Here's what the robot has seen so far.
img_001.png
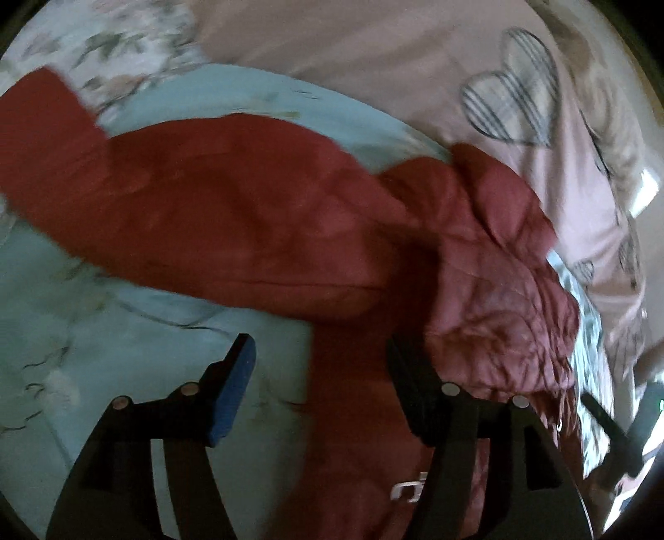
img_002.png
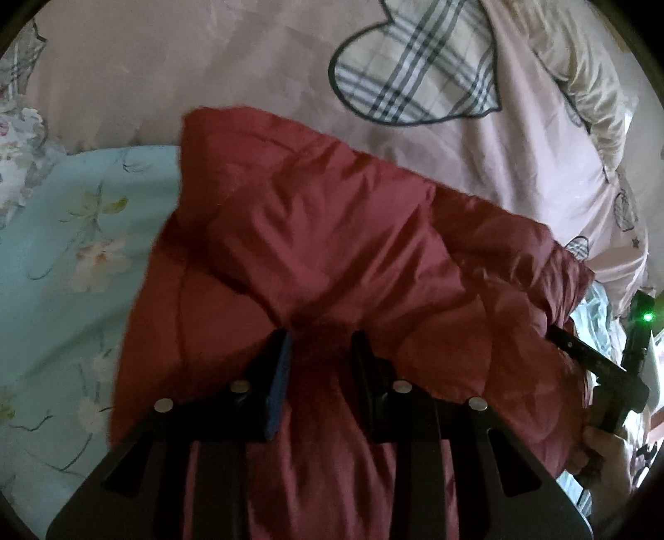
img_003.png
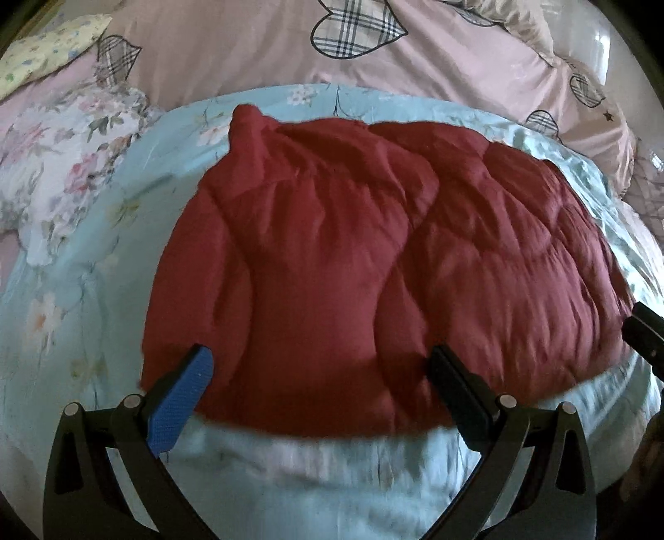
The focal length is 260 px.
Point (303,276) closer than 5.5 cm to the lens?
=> no
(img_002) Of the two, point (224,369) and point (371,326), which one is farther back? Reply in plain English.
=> Point (371,326) sits farther back.
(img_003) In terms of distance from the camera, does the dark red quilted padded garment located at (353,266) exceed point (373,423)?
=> yes
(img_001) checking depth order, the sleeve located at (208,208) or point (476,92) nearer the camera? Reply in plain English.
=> The sleeve located at (208,208) sits closer.
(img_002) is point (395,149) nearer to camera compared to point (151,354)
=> no
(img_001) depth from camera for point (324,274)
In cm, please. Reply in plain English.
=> Somewhere near 16.3 cm.
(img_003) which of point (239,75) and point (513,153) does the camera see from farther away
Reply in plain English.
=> Point (239,75) sits farther back.
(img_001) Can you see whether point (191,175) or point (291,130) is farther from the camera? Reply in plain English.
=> Point (291,130) is farther.
